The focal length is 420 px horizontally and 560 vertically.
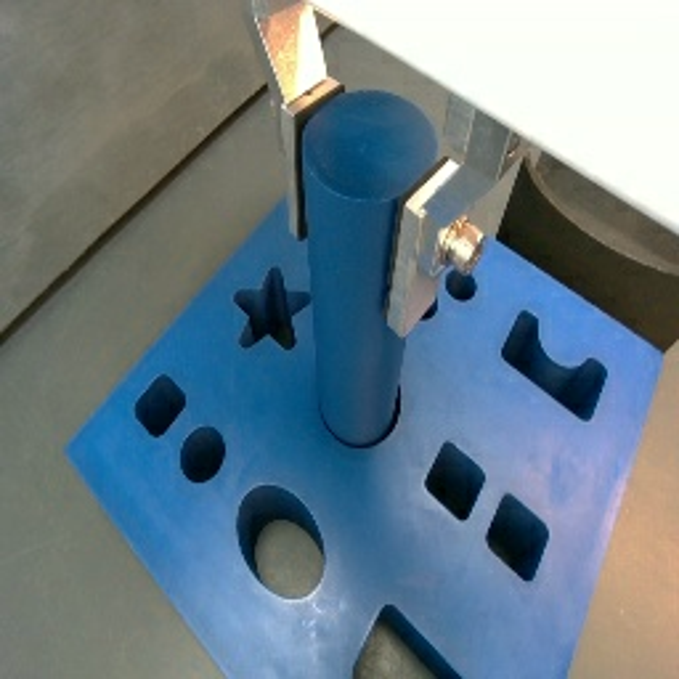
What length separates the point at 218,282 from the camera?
252 millimetres

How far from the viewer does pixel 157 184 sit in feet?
1.21

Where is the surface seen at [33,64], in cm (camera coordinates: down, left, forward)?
(-15.3, 21.9, 30.3)

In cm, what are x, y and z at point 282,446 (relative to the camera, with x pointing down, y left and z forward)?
(3.9, 2.5, 20.8)

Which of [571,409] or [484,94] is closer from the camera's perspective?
[484,94]

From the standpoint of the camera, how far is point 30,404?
0.28 metres

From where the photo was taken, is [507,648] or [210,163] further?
[210,163]

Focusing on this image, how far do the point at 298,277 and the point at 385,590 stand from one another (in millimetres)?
139

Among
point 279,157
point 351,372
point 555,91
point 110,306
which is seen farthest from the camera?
point 279,157

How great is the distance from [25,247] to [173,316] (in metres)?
0.12

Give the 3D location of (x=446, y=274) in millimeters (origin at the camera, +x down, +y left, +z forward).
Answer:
(-31, -69, 250)

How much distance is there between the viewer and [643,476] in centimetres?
24.3

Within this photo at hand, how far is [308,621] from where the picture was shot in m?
0.18

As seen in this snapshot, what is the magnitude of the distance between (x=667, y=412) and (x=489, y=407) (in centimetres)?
13.8

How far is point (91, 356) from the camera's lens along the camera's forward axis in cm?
29.4

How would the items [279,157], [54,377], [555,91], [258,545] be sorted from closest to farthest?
[555,91] < [258,545] < [54,377] < [279,157]

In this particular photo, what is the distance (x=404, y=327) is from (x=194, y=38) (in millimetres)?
343

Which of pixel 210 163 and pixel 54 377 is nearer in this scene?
pixel 54 377

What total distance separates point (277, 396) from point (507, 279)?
0.14 meters

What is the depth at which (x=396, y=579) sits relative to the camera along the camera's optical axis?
0.18 meters

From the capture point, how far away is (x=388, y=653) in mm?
210

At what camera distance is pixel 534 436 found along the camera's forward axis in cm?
20.7

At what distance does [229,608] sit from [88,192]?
277 mm
